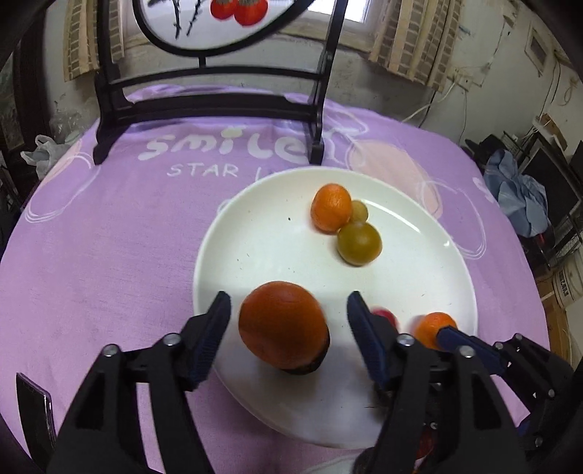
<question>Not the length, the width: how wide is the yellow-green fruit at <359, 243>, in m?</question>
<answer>Around 0.039 m across.</answer>
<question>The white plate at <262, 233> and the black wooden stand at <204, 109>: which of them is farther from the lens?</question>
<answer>Farther: the black wooden stand</answer>
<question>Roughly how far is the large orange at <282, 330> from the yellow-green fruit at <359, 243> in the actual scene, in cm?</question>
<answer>Somewhere around 11.4 cm.</answer>
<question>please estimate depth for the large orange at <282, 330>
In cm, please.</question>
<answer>8.8 cm, roughly.</answer>
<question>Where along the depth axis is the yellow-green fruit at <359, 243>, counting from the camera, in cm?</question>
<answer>Depth: 17.8 cm.</answer>
